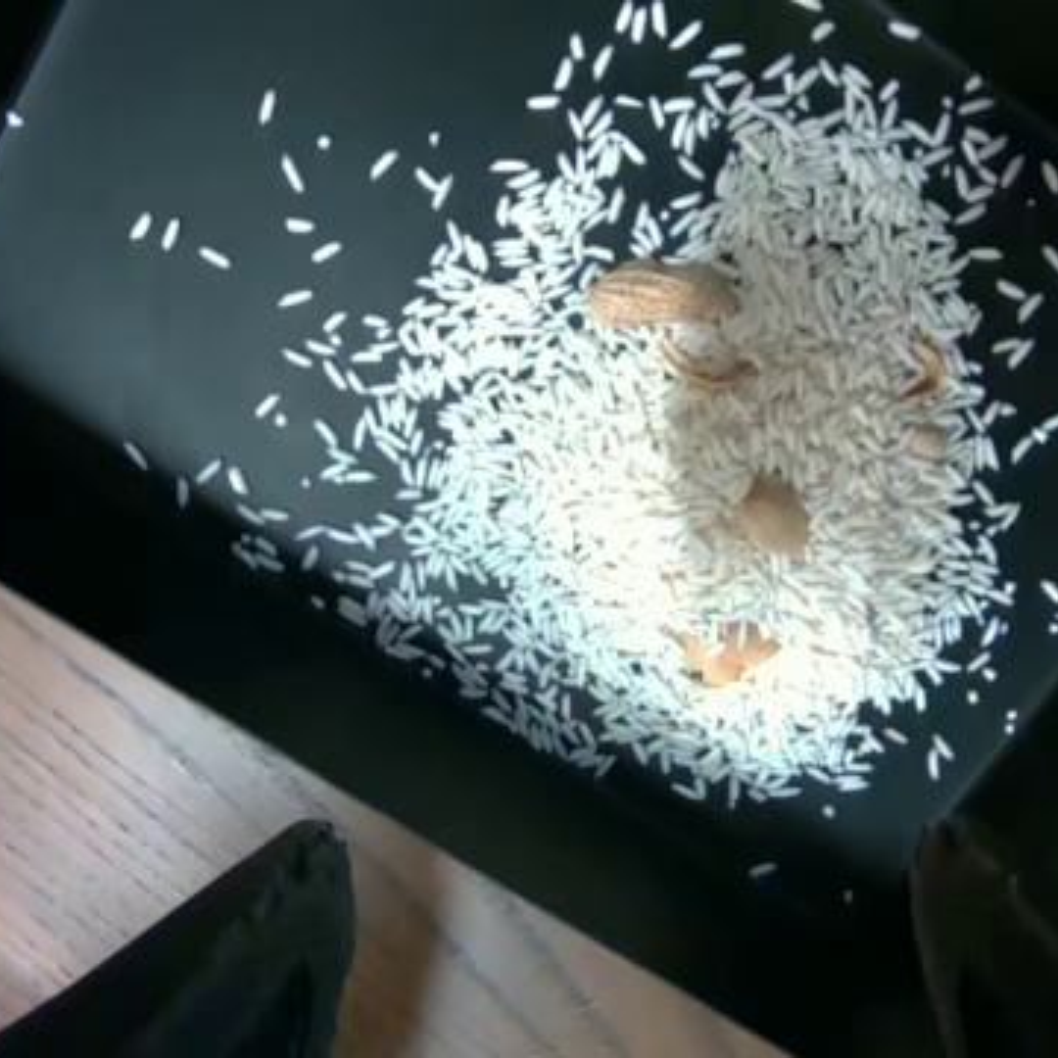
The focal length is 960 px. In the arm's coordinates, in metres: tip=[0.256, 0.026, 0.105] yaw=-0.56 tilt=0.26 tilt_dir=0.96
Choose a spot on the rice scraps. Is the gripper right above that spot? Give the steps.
Rice scraps: at (677, 504)
Where the gripper would land: (613, 585)
Error right in the image ≈ 0.012 m
Error up in the image ≈ 0.018 m
Image right, in the arm's axes = (cos(yaw), sin(yaw)) = (cos(-0.56), sin(-0.56)) = (0.847, -0.531)
Image up, in the arm's axes = (-sin(yaw), cos(yaw)) = (0.531, 0.847)
Move = error right · image right + error up · image up = 0.012 · (0.847, -0.531) + 0.018 · (0.531, 0.847) = (0.020, 0.009) m
Goal = tip + move = (0.256, 0.026) + (0.020, 0.009) = (0.276, 0.035) m
Length of the move = √(0.020² + 0.009²) = 0.022 m
Lined up (within 0.02 m)? 0.022 ≥ 0.02, so no
